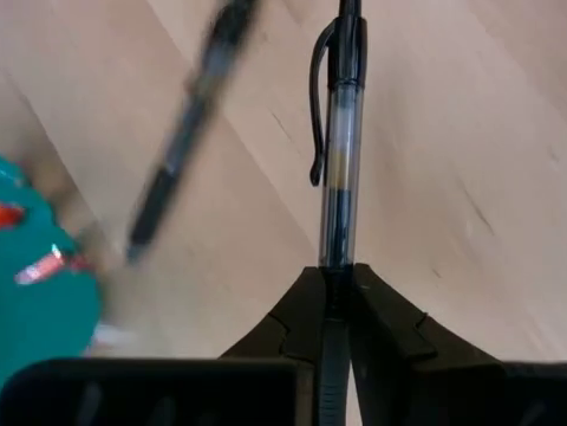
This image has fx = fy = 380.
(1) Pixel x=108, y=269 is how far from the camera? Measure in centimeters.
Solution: About 21 cm from the camera.
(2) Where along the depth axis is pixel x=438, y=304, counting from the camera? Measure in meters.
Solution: Depth: 0.14 m.
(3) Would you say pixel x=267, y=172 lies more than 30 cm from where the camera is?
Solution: no
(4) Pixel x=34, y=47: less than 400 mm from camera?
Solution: yes
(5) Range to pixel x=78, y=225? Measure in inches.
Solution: Depth: 8 in.
